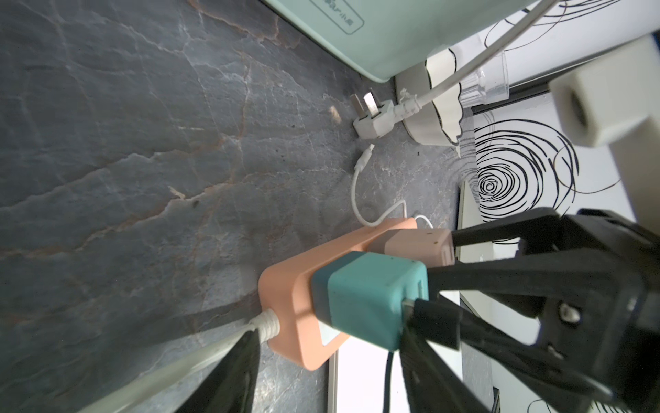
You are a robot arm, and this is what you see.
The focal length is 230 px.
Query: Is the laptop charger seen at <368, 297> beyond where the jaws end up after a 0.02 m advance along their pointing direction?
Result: No.
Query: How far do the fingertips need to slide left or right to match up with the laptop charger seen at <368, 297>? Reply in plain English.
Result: Maybe 0.017 m right.
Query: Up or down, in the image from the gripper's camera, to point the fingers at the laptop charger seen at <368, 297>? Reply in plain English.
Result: Move up in the image.
